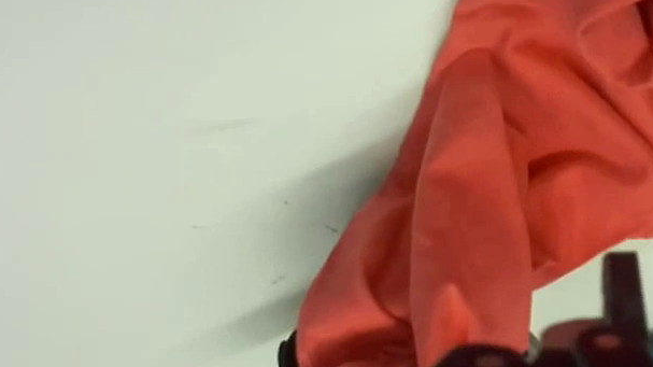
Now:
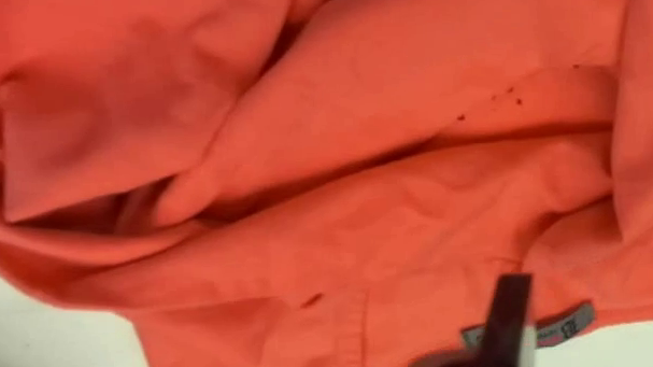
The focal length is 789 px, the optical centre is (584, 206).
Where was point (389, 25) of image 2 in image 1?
out of view
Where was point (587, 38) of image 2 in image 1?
out of view
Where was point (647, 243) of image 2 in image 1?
out of view
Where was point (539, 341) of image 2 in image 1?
out of view
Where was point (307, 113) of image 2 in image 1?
out of view
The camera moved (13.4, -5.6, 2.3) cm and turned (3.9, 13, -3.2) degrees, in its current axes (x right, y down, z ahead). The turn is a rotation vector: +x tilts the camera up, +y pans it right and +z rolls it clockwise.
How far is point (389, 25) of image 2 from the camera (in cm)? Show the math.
Same point in image 1: out of view, so can't triangulate
Depth ≈ 27.6 cm
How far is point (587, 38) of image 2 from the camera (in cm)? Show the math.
Same point in image 1: out of view, so can't triangulate
Depth ≈ 28.9 cm
